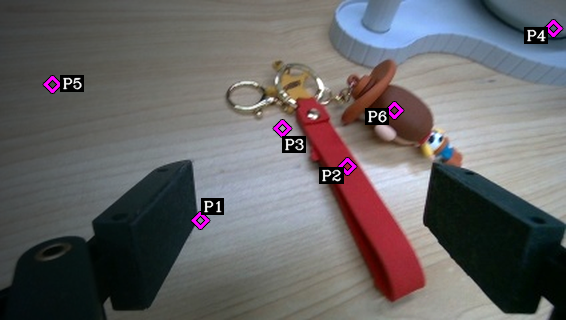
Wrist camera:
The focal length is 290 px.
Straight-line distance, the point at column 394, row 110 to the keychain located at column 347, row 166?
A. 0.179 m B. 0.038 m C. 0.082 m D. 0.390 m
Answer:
B
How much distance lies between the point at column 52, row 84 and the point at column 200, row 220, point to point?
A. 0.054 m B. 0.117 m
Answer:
B
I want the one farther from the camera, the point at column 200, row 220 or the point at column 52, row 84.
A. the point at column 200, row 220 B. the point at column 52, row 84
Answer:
B
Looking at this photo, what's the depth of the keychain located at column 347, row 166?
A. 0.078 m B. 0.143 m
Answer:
B
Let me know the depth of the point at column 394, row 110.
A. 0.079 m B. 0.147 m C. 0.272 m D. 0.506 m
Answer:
B
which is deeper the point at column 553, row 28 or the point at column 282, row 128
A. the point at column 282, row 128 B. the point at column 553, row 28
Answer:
B
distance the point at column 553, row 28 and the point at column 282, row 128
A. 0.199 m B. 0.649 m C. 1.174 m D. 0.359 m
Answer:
A
